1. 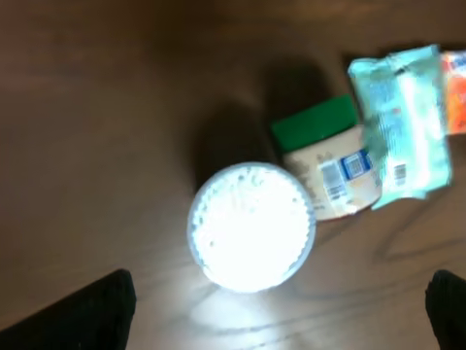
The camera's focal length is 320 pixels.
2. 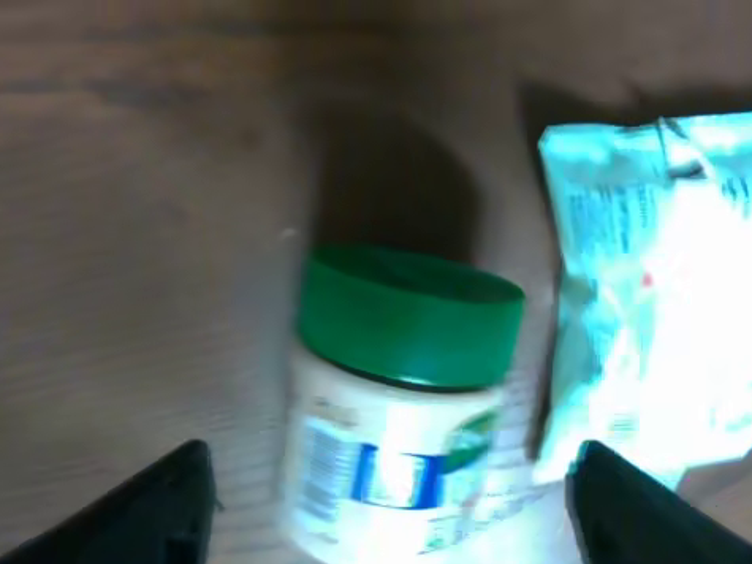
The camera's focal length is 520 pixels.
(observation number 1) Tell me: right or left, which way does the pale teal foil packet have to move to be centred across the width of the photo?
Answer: left
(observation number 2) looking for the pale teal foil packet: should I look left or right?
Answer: right
